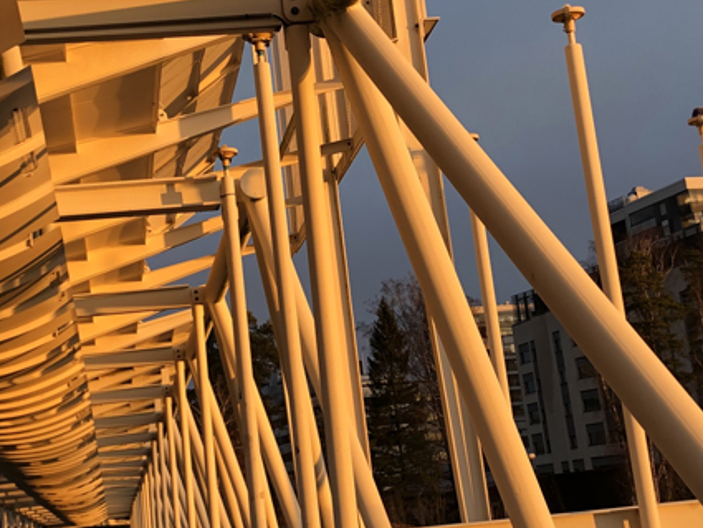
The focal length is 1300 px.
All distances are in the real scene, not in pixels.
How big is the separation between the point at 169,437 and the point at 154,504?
37.4 ft

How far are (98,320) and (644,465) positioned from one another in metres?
10.6

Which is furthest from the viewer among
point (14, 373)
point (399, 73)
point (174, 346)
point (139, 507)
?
point (139, 507)

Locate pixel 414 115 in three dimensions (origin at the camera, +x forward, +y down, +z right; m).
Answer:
(5.56, -0.64, 0.27)

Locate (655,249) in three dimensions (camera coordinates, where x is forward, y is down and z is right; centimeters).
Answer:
(5388, -65, 1241)

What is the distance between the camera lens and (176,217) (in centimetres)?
1857

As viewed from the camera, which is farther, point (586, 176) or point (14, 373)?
point (14, 373)

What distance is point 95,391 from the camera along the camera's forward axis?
2690 centimetres

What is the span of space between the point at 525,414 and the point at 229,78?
6554cm

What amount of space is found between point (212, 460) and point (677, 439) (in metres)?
16.8

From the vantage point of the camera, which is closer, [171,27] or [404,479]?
[171,27]

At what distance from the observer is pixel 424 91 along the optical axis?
564cm

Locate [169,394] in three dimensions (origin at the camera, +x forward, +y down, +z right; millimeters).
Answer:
(27760, 2764, -3877)

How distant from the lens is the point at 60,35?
24.3 ft

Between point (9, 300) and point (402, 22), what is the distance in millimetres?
5148

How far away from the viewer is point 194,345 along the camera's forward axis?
63.0 ft

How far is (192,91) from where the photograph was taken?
668 inches

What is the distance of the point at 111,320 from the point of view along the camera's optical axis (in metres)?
19.4

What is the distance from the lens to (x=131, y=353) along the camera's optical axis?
23412mm

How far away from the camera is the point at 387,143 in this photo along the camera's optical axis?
6356 millimetres

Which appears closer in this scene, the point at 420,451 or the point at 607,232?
the point at 607,232

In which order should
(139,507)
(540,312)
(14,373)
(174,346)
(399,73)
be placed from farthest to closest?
1. (540,312)
2. (139,507)
3. (174,346)
4. (14,373)
5. (399,73)

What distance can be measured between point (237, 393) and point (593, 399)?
214 feet
